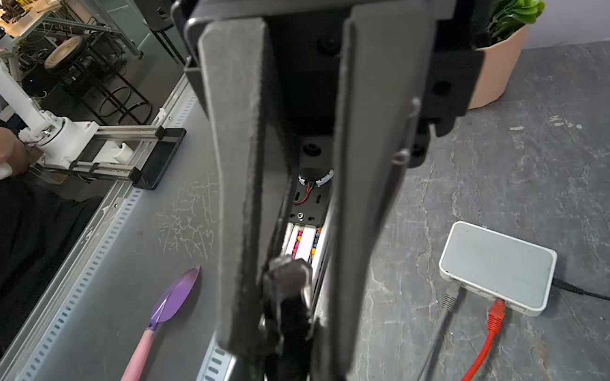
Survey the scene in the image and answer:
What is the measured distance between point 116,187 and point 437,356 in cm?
73.1

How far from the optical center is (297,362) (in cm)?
8.5

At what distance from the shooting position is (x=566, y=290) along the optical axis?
1.223 feet

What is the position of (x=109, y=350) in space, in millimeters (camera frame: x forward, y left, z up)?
(523, 329, -249)

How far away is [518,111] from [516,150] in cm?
7.1

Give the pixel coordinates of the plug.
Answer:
(287, 280)

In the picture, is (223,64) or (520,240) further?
(520,240)

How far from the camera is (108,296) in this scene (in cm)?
58.0

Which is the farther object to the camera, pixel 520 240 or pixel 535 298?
pixel 520 240

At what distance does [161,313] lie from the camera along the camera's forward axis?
19.42 inches

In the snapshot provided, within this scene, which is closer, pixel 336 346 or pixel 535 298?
pixel 336 346

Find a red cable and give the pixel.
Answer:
[495,317]

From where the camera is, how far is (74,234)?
909 millimetres

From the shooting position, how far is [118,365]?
1.656 ft

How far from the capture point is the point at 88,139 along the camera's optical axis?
0.852 meters

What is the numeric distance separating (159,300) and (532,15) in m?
0.664

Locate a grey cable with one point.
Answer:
[450, 297]

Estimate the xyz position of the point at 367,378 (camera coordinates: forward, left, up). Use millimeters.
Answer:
(391, -71, -204)

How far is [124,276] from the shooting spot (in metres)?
0.592

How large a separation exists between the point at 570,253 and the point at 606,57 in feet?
1.019
